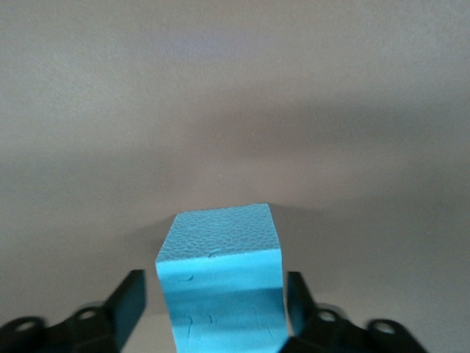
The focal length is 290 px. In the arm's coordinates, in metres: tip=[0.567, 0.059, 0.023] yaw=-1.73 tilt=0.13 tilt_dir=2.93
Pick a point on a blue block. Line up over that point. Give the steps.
Blue block: at (219, 260)
Spot straight below the gripper: (218, 281)
Offset right in the image ≈ 0.003 m
Offset up in the image ≈ 0.031 m
Image right, in the arm's axes = (cos(yaw), sin(yaw)) = (cos(-1.73), sin(-1.73)) = (-0.159, -0.987)
Image up, in the arm's axes = (-sin(yaw), cos(yaw)) = (0.987, -0.159)
Move = offset right * image right + offset up * image up = 0.003 * (-0.159, -0.987) + 0.031 * (0.987, -0.159) = (0.030, -0.008) m
Goal = tip + move = (0.567, 0.059) + (0.030, -0.008) = (0.597, 0.051) m
Distance to move = sqrt(0.030^2 + (-0.008)^2) = 0.031 m
Lined up before the move (within 0.02 m)? 0.031 >= 0.02, so no
